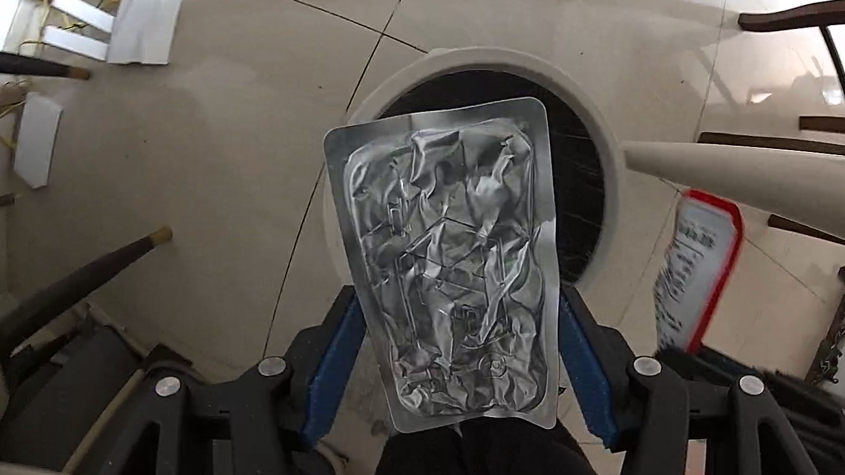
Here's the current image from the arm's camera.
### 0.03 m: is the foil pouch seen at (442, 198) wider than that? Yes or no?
Yes

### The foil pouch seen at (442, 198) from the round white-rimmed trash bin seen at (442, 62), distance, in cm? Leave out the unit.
20.0

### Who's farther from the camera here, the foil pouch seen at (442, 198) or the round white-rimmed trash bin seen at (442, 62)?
round white-rimmed trash bin

